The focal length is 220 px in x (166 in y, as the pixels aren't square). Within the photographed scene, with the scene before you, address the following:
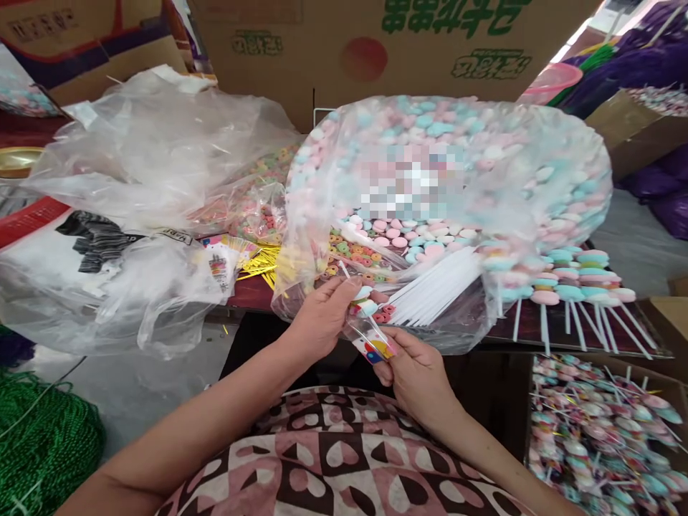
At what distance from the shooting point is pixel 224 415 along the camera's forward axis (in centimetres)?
20.3

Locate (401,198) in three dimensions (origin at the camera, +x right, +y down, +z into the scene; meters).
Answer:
(0.091, -0.131, 0.390)

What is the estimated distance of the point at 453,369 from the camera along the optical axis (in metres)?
0.828

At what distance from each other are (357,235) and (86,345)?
1.415 feet

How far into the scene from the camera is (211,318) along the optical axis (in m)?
0.815

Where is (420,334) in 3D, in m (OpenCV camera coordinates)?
(0.100, 0.137, 0.324)

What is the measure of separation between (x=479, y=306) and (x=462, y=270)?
7.6 centimetres

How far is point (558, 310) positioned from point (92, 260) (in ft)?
2.290

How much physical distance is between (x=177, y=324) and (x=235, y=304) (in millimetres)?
82

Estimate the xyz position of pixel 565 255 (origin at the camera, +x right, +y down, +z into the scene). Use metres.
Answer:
(0.325, -0.006, 0.388)

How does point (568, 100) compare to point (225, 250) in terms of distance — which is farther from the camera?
point (568, 100)

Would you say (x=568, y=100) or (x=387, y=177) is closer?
(x=387, y=177)

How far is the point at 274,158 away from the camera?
1.444ft

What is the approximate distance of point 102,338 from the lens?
24.4 cm

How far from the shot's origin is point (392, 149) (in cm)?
39.7

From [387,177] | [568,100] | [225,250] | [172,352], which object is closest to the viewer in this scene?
[172,352]

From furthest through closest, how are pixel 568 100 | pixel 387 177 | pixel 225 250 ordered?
pixel 568 100 → pixel 387 177 → pixel 225 250

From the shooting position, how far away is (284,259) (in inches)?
13.71

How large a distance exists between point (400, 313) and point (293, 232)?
231mm

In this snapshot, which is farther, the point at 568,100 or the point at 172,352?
the point at 568,100

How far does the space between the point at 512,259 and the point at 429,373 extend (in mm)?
247

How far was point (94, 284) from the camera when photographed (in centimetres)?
27.9

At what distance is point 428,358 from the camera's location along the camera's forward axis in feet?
0.783
